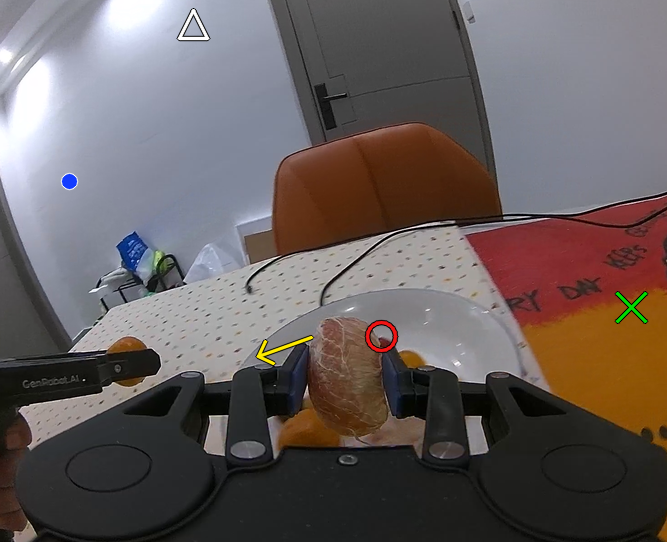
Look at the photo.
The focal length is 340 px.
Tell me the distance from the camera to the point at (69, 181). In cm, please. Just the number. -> 170.5
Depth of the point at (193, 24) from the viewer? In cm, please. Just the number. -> 129.0
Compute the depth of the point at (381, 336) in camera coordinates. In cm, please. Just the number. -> 27.2
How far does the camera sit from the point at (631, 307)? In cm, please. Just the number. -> 21.5
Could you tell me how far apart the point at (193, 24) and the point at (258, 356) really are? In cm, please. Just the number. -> 181.2
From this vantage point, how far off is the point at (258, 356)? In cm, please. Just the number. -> 26.3
